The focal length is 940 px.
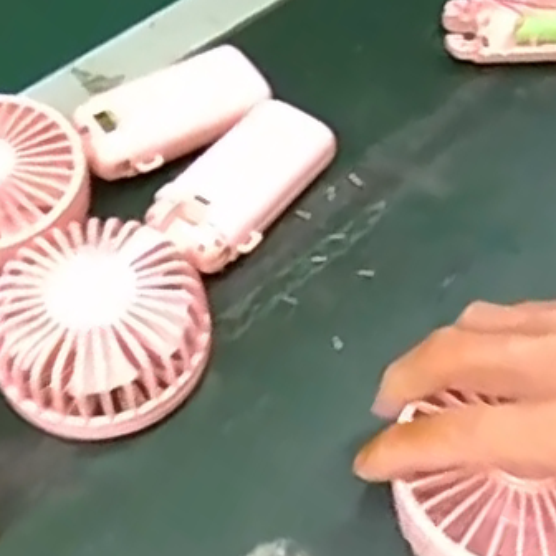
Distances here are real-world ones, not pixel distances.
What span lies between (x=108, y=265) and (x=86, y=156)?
7.9 cm

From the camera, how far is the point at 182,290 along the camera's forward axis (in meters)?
0.38

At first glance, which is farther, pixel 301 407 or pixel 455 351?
pixel 301 407

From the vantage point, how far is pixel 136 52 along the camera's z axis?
51.3 cm

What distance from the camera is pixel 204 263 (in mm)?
409

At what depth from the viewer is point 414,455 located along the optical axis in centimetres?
31.4

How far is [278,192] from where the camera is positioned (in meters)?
0.43

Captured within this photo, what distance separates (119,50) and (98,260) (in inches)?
7.00

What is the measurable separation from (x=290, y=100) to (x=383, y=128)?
54mm

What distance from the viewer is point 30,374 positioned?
0.37 m

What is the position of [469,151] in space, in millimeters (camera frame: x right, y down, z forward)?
(95, -63, 467)

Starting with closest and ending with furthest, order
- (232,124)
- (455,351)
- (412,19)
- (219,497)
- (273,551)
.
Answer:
(455,351)
(273,551)
(219,497)
(232,124)
(412,19)

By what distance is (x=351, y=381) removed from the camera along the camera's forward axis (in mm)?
408

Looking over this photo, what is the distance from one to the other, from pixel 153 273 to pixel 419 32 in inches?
8.92

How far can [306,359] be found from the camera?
412 millimetres

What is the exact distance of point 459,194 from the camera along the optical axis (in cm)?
45.4

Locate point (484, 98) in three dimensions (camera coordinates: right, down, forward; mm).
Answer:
(107, -93, 486)

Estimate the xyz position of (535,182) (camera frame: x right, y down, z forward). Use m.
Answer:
(0.122, -0.046, 0.448)

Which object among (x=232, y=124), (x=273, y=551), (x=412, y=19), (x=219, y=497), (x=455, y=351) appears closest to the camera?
(x=455, y=351)

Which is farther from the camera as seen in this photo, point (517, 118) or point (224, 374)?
point (517, 118)

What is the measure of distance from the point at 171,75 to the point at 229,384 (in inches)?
6.12

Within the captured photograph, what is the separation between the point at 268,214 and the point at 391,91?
0.372 feet

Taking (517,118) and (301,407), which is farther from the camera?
(517,118)
